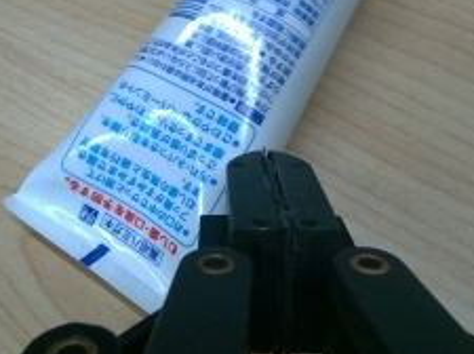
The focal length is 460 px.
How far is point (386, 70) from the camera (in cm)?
13.8
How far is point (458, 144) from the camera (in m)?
0.126
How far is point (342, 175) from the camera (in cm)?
12.4
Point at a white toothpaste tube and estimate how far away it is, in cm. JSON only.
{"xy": [203, 102], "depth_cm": 11.5}
